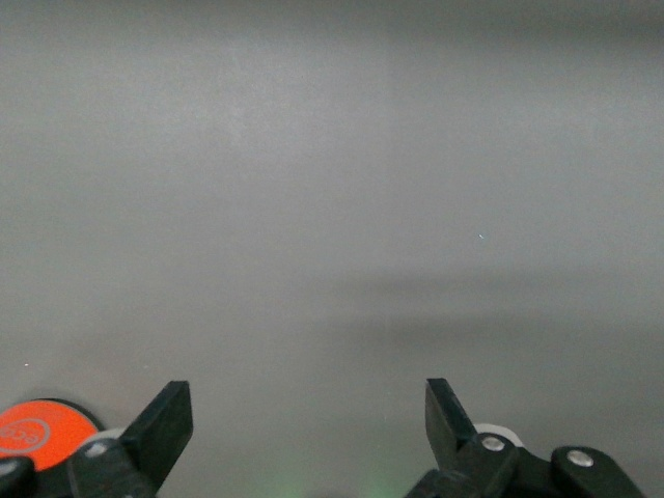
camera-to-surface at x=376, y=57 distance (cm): 54
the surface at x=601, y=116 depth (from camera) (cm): 56
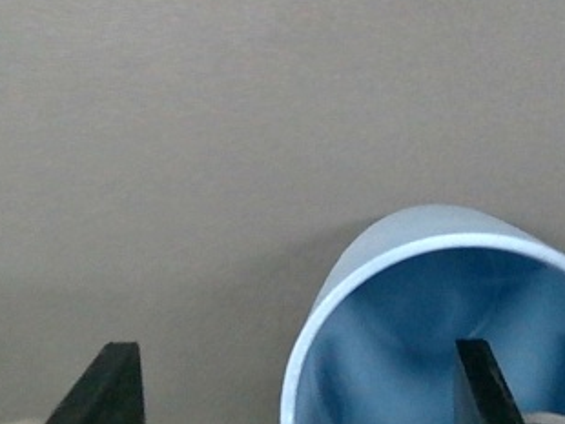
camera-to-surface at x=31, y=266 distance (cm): 26
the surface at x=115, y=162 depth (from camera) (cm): 25
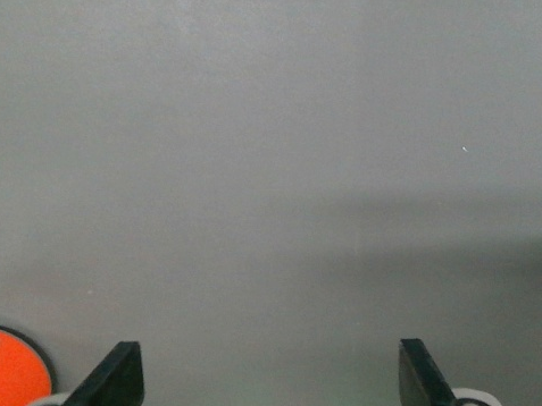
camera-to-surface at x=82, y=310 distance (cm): 65
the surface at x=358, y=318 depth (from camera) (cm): 62
